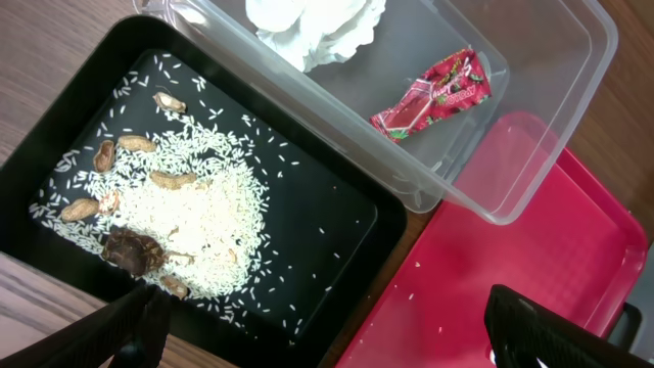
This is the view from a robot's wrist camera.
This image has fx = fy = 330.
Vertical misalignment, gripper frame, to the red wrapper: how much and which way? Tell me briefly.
Just 1.6 centimetres up.
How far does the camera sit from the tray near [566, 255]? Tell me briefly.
Roughly 40.0 centimetres from the viewpoint.
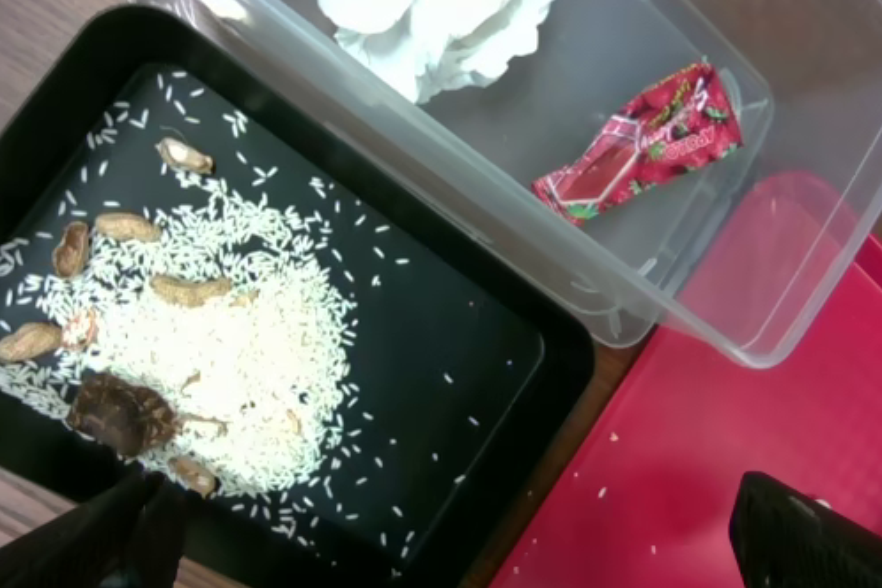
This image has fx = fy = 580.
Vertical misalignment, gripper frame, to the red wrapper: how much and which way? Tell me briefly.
Just 1.6 centimetres up.
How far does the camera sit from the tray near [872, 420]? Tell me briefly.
Roughly 40.0 centimetres from the viewpoint.
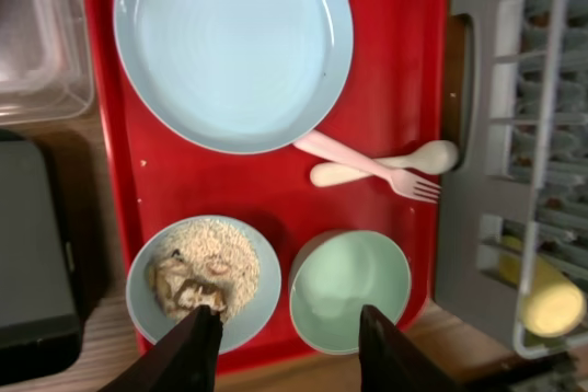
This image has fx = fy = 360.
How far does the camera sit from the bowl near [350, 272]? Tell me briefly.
Roughly 36.3 centimetres from the viewpoint.
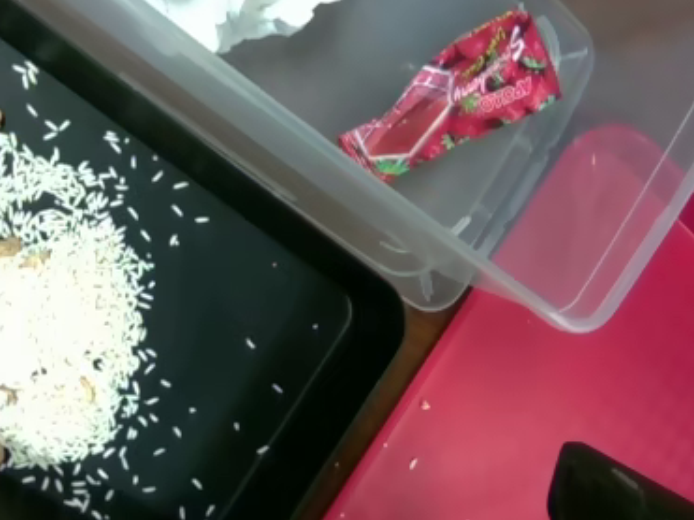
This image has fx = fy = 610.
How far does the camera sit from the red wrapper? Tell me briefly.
Roughly 31.9 centimetres from the viewpoint.
